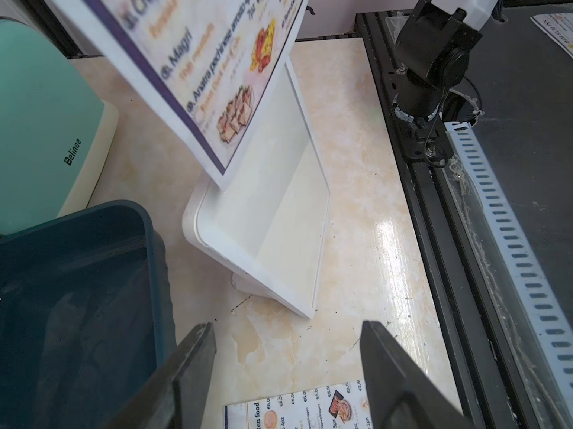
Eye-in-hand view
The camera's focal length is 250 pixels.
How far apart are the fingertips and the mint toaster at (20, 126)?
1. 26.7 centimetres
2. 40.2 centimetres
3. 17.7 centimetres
2
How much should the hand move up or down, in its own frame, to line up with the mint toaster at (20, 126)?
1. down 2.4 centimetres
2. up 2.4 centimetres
2
